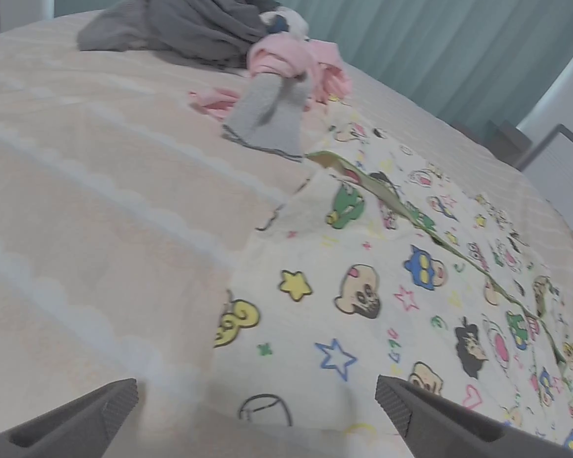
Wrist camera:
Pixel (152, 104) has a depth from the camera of 9.3 inches.
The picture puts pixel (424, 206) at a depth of 12.7 inches.
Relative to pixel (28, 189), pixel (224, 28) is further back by 8.0 inches.
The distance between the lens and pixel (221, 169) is 8.1 inches.
